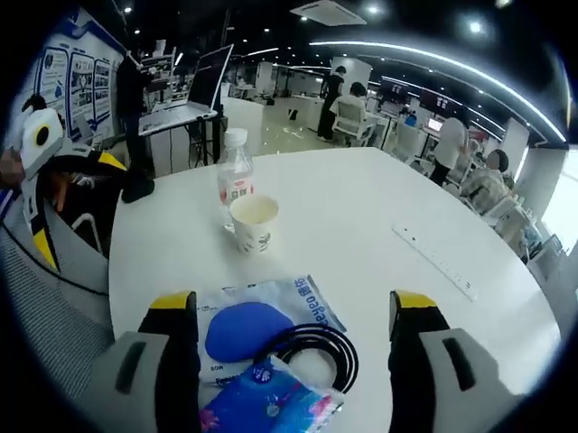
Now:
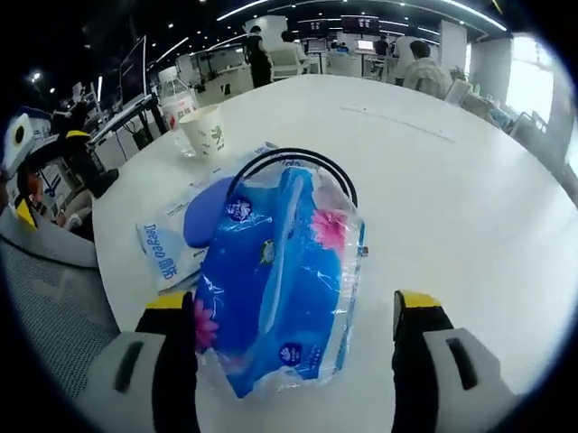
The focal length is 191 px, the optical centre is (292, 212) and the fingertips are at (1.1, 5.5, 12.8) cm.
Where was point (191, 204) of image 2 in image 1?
[220, 314]
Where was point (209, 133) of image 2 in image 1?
[257, 238]
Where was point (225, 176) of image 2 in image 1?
[259, 298]
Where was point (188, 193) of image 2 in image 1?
[218, 296]
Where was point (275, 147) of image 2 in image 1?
[315, 291]
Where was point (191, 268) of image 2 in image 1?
[207, 379]
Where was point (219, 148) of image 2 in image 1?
[261, 250]
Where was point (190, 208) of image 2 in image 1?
[217, 318]
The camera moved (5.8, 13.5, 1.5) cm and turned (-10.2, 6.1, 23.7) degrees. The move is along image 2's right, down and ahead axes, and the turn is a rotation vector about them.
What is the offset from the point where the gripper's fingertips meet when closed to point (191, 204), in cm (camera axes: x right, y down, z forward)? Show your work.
Same point in image 1: (220, 314)
Lens distortion: too large to triangulate
Estimated depth ≈ 20.4 cm
Right of the camera ≈ -11.9 cm
Down from the camera ≈ -1.0 cm
From the fingertips = (right, down, depth) - fingertips = (-11.9, -1.0, 20.4) - (1.1, 5.5, 12.8) = (-13.0, -6.5, 7.6) cm
Between the fingers? no
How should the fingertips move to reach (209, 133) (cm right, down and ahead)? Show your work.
Same point in image 1: (257, 238)
Lens distortion: too large to triangulate
Estimated depth ≈ 25.2 cm
Right of the camera ≈ -12.7 cm
Down from the camera ≈ -12.1 cm
From the fingertips = (right, down, depth) - fingertips = (-12.7, -12.1, 25.2) - (1.1, 5.5, 12.8) = (-13.8, -17.6, 12.4) cm
Between the fingers? no
